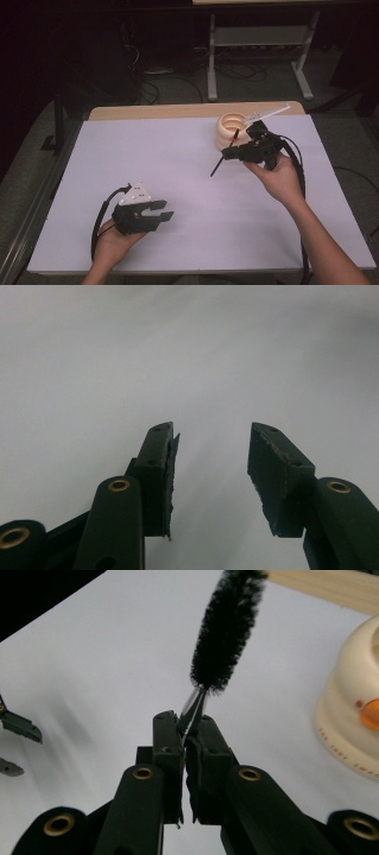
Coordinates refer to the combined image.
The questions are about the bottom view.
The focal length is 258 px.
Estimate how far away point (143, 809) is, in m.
0.06
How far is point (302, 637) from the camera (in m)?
0.30
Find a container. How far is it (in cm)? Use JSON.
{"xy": [372, 707], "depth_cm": 15.1}
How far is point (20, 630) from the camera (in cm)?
49.1
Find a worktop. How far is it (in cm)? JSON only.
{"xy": [100, 646], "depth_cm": 39.6}
